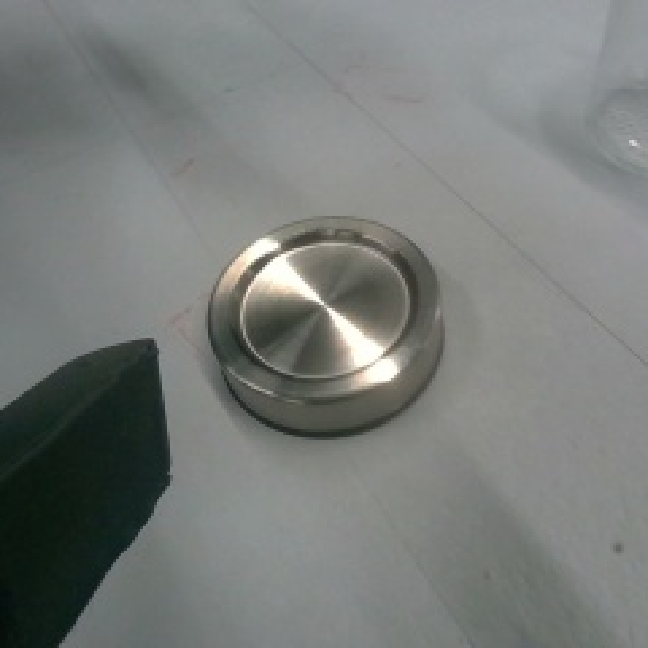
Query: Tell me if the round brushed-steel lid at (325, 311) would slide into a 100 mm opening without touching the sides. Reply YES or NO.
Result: YES
